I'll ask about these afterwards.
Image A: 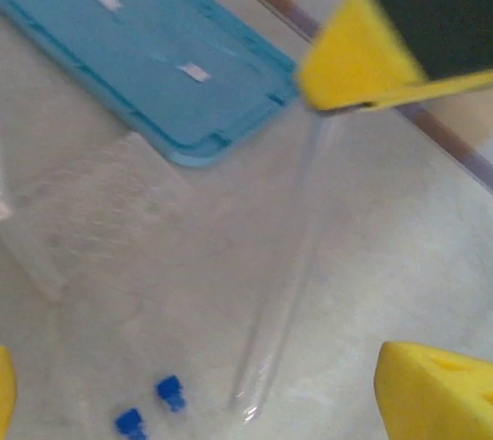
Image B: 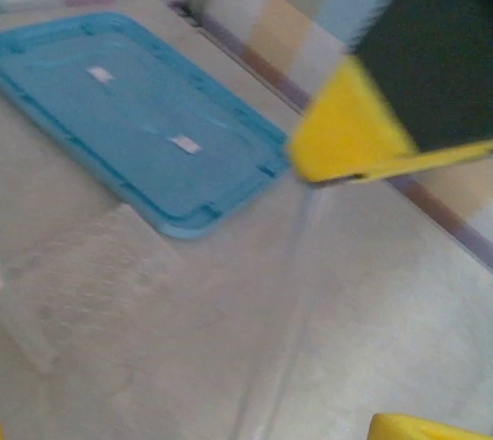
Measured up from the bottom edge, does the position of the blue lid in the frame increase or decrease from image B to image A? Increase
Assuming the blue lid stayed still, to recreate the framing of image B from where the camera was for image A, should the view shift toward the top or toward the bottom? Toward the top
